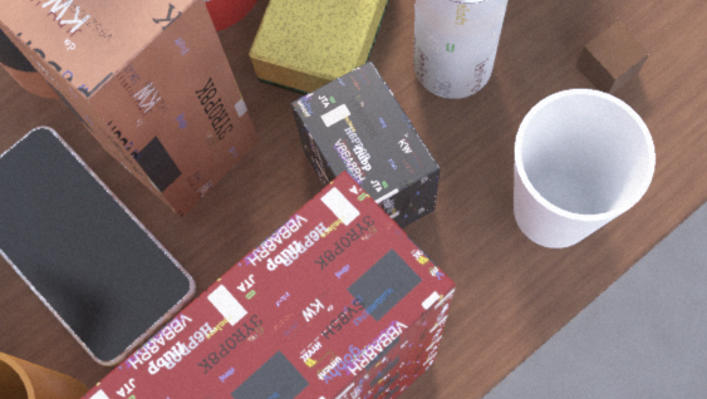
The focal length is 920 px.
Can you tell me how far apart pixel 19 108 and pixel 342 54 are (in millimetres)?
218

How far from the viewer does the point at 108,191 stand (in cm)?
59.2

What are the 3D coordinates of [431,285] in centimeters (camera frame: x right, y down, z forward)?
(2.9, 3.2, 34.6)

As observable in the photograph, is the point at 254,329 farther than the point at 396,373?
No

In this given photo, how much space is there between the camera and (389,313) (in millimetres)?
343

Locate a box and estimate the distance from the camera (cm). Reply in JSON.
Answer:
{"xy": [255, 372], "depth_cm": 33.9}

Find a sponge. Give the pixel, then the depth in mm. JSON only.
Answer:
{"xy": [323, 10], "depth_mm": 589}

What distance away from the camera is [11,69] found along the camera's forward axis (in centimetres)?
58.8

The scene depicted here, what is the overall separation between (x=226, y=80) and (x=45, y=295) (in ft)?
0.60

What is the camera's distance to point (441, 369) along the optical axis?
1.822 ft

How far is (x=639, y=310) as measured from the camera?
4.877 feet

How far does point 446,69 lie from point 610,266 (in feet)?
0.53

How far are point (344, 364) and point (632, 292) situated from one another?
125.1 centimetres

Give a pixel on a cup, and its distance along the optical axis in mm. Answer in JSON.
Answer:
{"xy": [578, 166], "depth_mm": 570}

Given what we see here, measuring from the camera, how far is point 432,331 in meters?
0.41

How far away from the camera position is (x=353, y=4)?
1.933 ft

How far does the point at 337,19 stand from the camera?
1.924 ft

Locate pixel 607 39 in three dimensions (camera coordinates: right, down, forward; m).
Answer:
(0.164, -0.103, 0.584)

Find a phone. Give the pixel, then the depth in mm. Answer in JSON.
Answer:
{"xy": [75, 245], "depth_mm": 582}
